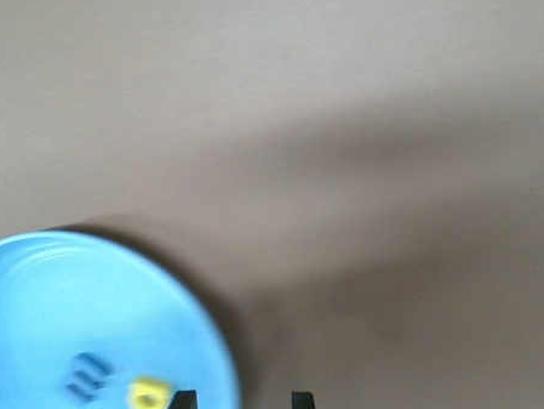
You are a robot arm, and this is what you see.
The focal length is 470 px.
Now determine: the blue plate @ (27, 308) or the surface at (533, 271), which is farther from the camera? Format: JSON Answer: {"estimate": "blue plate @ (27, 308)"}
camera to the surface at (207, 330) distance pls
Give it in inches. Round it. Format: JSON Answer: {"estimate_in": 10}
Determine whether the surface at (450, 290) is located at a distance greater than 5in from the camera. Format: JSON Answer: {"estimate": true}
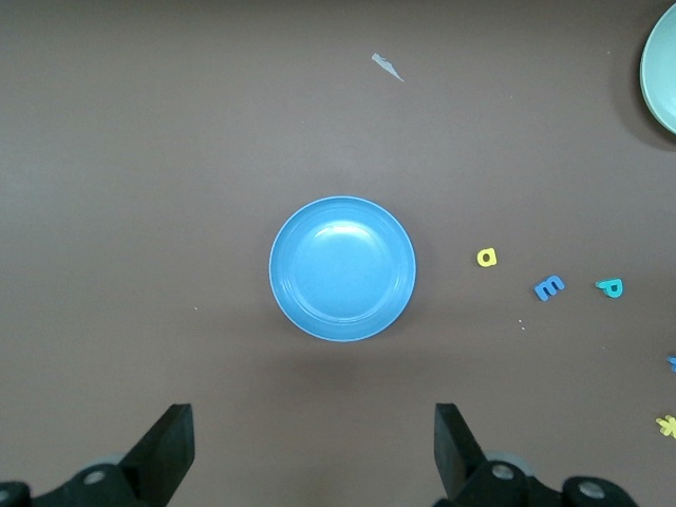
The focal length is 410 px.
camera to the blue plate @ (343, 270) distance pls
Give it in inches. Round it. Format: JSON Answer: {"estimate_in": 22}
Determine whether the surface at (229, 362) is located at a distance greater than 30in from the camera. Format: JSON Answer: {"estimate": false}
